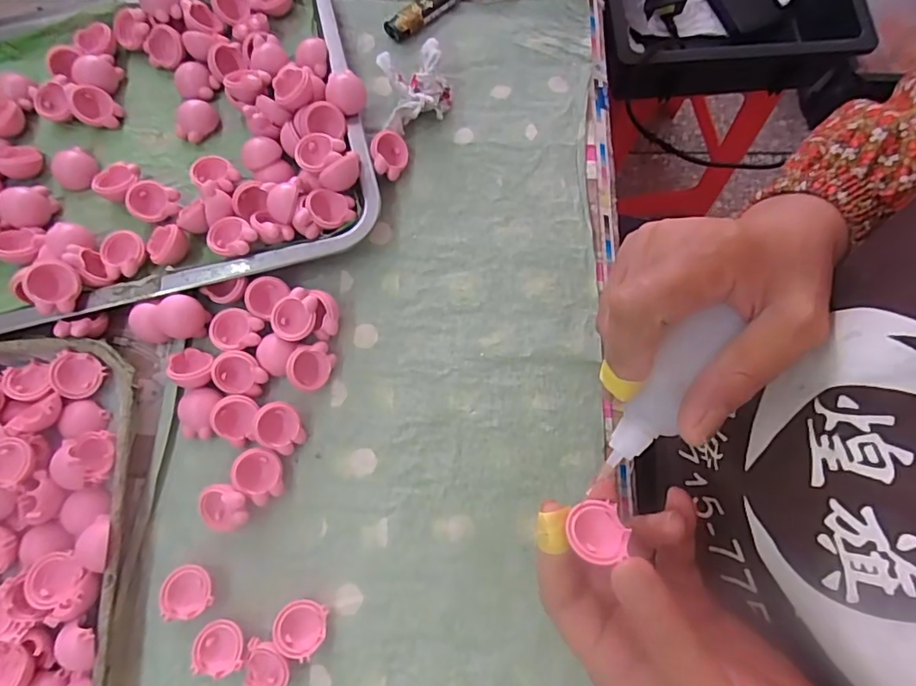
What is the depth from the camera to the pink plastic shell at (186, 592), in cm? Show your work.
Opposite edges: (186, 564), (186, 620)
True size across the line of sight ≈ 3.4 cm
Size in the image = 620 − 564 = 56 px
Focal length ≈ 530 px
Distance from the camera = focal length × true size ÷ size in the image = 530 × 3.4 ÷ 56 = 32.2 cm
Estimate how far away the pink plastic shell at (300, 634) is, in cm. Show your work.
Opposite edges: (301, 599), (301, 662)
True size across the line of sight ≈ 3.7 cm
Size in the image = 662 − 599 = 63 px
Distance from the camera = focal length × true size ÷ size in the image = 530 × 3.7 ÷ 63 = 31.1 cm
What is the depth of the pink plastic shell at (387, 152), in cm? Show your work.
Opposite edges: (390, 130), (390, 181)
True size across the line of sight ≈ 3.7 cm
Size in the image = 181 − 130 = 51 px
Distance from the camera = focal length × true size ÷ size in the image = 530 × 3.7 ÷ 51 = 38.5 cm
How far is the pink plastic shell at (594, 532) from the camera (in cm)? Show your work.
Opposite edges: (597, 499), (597, 565)
True size across the line of sight ≈ 3.2 cm
Size in the image = 565 − 499 = 66 px
Distance from the camera = focal length × true size ÷ size in the image = 530 × 3.2 ÷ 66 = 25.7 cm
